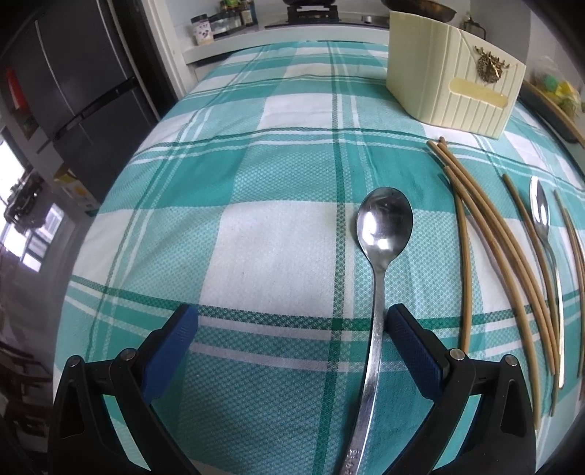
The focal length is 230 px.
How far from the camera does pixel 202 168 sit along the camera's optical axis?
0.618 feet

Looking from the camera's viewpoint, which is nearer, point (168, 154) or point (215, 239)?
point (215, 239)

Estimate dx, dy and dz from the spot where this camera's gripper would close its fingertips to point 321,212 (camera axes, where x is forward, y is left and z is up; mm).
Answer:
(17, -21, 55)

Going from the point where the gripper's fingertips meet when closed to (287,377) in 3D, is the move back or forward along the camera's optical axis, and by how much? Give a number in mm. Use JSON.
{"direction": "back", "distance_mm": 31}

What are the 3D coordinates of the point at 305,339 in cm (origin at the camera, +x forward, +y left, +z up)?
(10.9, -0.8, -5.1)

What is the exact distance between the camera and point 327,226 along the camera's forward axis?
0.465 feet

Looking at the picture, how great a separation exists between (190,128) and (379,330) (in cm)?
28.5

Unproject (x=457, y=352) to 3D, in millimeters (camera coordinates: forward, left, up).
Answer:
(62, -65, -43)

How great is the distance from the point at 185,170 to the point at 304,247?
0.14 metres

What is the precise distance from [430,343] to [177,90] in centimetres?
80.1

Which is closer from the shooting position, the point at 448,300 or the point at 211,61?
the point at 448,300

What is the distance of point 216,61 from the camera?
509 millimetres

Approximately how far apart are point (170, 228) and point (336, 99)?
0.23m

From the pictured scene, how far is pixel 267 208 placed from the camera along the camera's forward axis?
154mm

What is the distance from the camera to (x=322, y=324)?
112 mm

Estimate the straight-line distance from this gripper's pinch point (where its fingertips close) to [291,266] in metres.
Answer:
0.02

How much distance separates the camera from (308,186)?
161mm

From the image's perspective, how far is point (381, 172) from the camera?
0.529ft

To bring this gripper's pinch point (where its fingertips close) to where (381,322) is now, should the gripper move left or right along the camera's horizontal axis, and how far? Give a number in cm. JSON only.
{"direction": "right", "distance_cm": 4.8}

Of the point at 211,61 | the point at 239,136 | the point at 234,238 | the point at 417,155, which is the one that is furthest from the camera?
the point at 211,61

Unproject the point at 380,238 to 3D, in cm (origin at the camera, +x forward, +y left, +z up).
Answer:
(12.7, -5.3, 0.2)

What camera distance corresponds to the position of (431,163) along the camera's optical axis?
163 millimetres

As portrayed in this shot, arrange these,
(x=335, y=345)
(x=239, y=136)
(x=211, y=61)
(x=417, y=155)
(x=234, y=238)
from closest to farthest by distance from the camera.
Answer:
(x=335, y=345)
(x=234, y=238)
(x=417, y=155)
(x=239, y=136)
(x=211, y=61)

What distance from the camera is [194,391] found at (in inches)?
3.85

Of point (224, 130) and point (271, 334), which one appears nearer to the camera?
point (271, 334)

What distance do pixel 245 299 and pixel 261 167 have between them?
0.353 ft

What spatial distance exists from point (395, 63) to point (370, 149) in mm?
159
